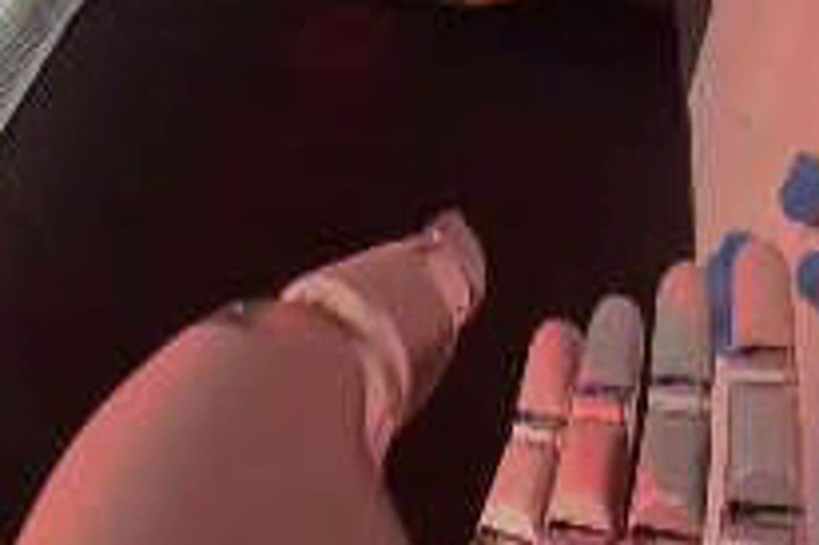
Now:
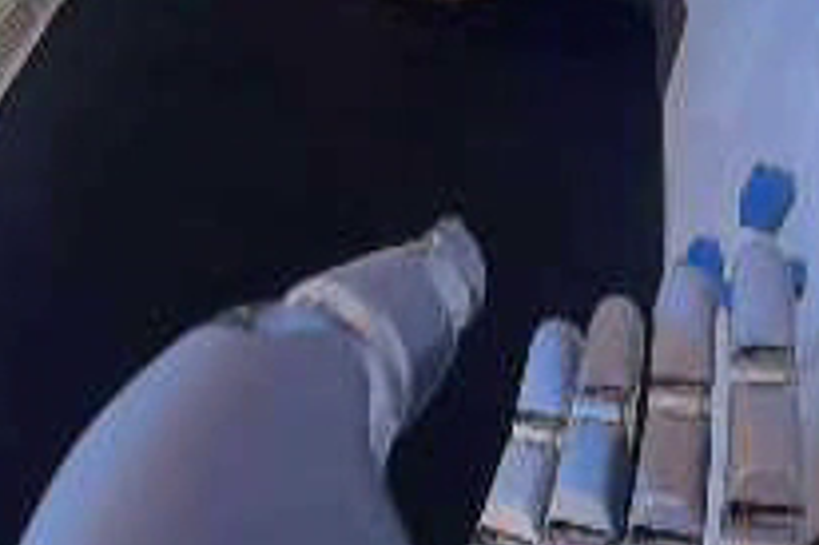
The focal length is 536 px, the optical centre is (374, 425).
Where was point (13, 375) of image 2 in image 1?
[31, 383]
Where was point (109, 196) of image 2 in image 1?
[126, 203]
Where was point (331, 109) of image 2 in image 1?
[349, 114]
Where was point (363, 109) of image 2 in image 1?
[381, 113]
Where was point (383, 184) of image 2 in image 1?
[402, 189]
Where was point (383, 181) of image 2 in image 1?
[402, 185]
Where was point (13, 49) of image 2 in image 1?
[29, 58]
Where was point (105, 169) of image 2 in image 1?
[122, 176]
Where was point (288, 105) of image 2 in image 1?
[305, 110]
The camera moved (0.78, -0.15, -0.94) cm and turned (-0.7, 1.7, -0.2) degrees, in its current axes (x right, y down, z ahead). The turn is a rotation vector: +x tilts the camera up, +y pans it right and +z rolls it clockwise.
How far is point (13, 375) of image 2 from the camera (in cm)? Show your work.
Match in image 1: (31, 383)
Lens distortion: too large to triangulate
Estimated depth: about 103.6 cm
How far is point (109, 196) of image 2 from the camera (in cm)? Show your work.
Match in image 1: (126, 203)
Lens distortion: too large to triangulate
Estimated depth: about 108.6 cm
